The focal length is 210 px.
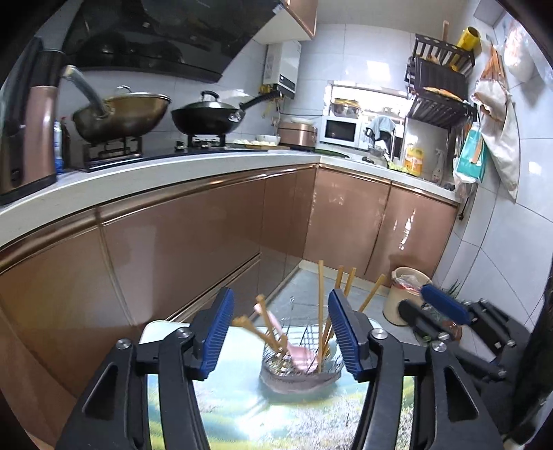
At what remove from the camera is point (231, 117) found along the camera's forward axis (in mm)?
682

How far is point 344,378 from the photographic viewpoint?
351mm

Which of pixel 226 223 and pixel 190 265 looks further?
pixel 226 223

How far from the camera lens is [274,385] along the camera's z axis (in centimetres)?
29.3

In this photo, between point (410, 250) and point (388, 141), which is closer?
point (410, 250)

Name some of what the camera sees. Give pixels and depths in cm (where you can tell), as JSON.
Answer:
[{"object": "wire utensil basket", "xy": [304, 360]}, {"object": "white counter", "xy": [138, 176], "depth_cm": 30.2}]

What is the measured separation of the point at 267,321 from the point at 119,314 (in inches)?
13.12

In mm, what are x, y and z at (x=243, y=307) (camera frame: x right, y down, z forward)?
(-154, 295, 838)

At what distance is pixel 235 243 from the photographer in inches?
26.20

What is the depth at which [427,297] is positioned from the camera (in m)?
0.152

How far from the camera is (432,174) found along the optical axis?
1.268m

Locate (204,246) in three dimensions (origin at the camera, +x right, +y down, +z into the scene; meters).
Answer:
(-0.199, 0.027, 0.531)

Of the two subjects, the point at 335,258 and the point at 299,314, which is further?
the point at 335,258

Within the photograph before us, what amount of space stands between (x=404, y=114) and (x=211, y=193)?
1716 mm

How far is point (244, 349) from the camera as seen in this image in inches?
15.71

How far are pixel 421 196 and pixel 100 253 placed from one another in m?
1.321

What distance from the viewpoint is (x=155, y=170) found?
0.330m

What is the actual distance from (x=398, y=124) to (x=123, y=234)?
6.256 ft
